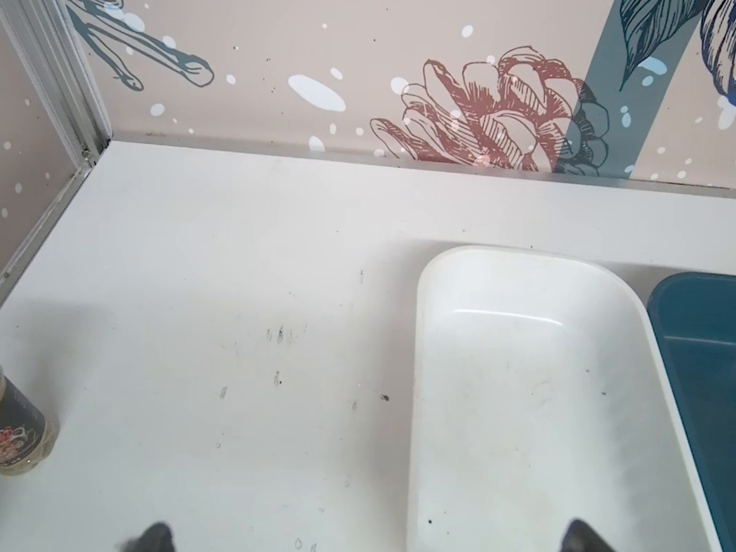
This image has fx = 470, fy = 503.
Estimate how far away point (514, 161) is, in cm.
55.9
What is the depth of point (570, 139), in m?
0.54
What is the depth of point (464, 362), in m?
0.38
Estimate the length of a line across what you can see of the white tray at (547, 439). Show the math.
Actual size ≈ 16.9 cm
Edge pixels: (411, 486), (684, 437)
Size in pixels = sqrt((684 - 411)^2 + (486 - 437)^2) = 277 px
